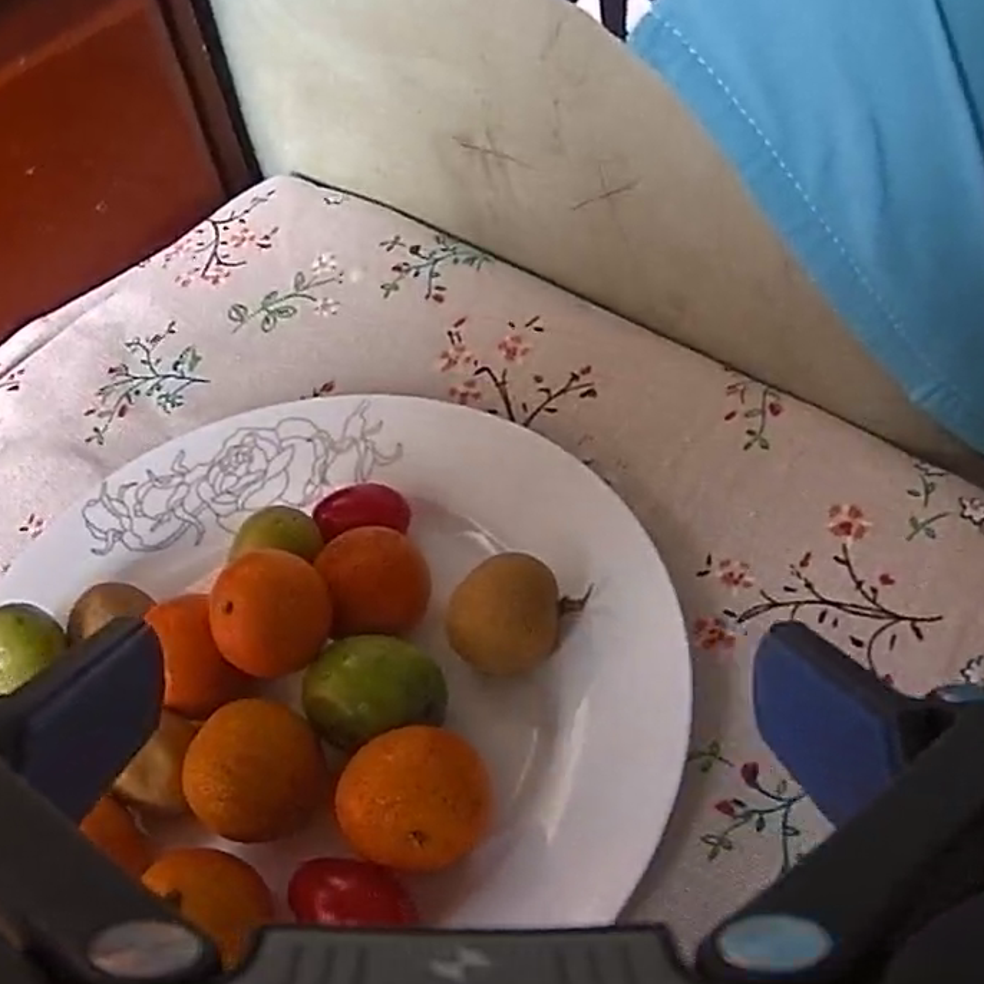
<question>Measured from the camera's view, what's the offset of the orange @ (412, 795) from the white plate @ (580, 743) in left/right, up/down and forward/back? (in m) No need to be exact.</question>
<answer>left by 0.04 meters, down by 0.00 meters, back by 0.03 meters</answer>
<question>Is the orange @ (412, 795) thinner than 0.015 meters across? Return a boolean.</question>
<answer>false</answer>
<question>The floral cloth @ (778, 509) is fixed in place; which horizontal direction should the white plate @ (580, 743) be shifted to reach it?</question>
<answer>right</answer>
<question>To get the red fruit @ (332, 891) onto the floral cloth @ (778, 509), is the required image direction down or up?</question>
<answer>up</answer>
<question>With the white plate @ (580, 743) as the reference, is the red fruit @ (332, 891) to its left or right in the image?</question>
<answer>left</answer>
